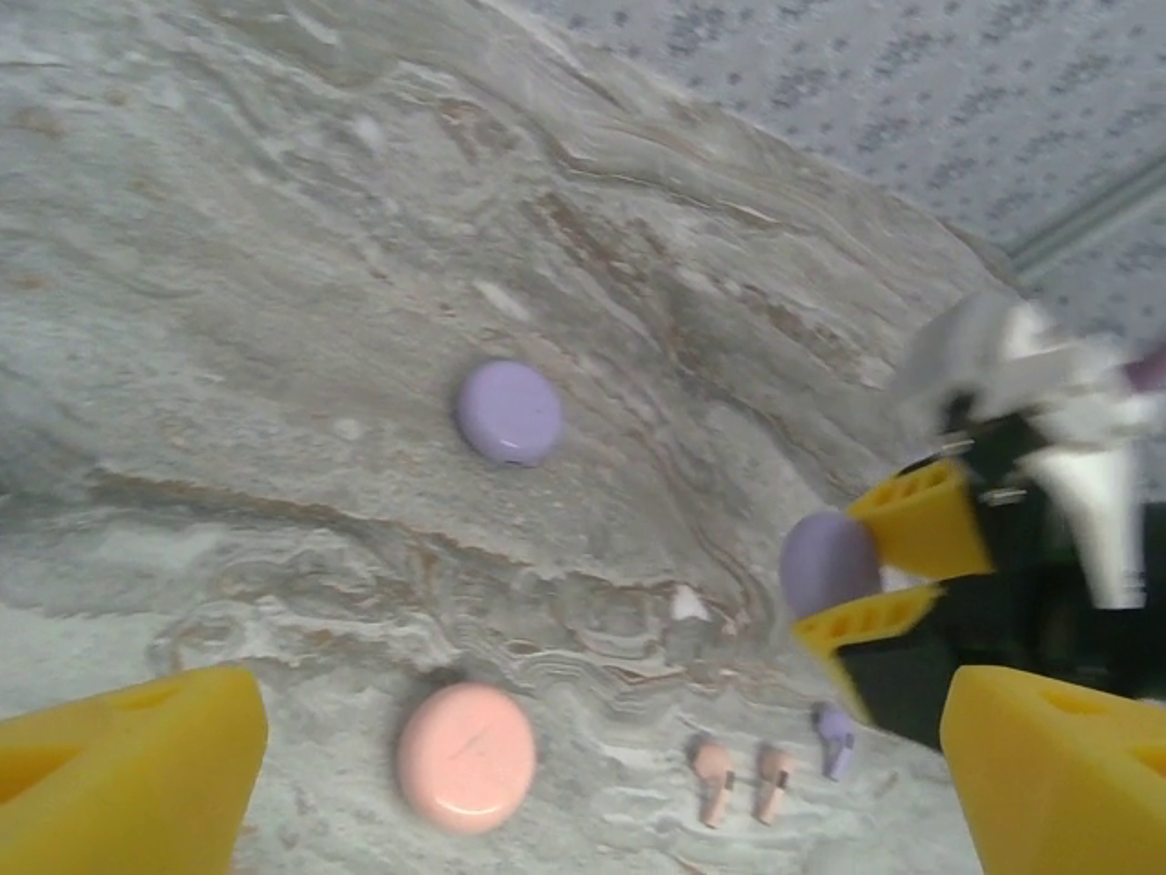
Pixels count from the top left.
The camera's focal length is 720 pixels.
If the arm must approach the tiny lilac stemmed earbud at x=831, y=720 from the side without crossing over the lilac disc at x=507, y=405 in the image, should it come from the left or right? right
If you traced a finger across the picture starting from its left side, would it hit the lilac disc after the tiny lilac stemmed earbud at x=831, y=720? no
